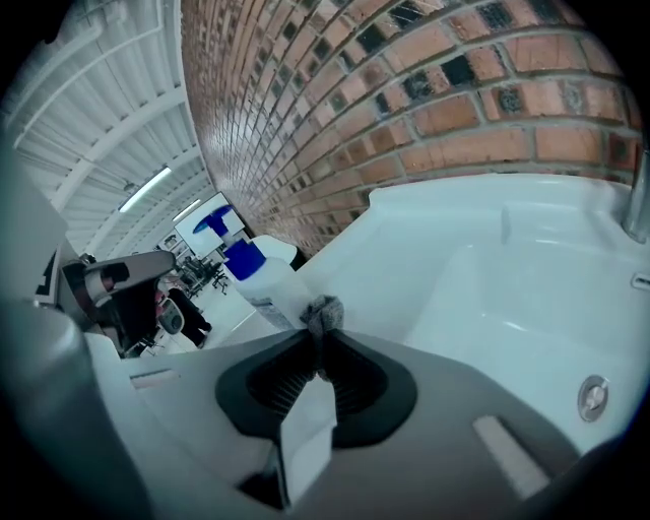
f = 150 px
small grey cloth visible? Return a boolean. true
Can you tell me which is farther away, the spot at (439, 238) or the spot at (247, 219)? spot at (247, 219)
Between the spot at (405, 184) and the spot at (355, 355), how far is it in millimeters? Leave out the unit. 339
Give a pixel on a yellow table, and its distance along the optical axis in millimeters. not in the image
